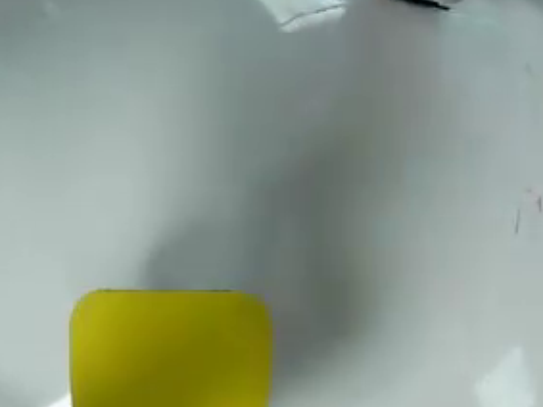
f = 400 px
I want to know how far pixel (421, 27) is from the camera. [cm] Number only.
23.2
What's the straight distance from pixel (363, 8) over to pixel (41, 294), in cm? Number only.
23.4
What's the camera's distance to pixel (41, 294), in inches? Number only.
5.8
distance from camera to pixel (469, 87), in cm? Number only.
23.0
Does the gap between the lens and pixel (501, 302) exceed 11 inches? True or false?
false
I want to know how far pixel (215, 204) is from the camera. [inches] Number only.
6.9
